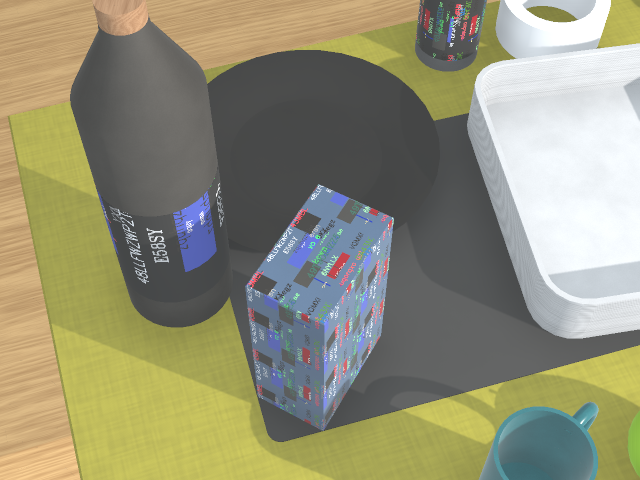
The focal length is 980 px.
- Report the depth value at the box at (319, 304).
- Looks like 61.7 centimetres.
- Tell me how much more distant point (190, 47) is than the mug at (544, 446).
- Around 156.4 centimetres deeper.
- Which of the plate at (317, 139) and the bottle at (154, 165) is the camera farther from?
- The plate sits farther back.
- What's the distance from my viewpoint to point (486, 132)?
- I'd estimate 85.3 centimetres.
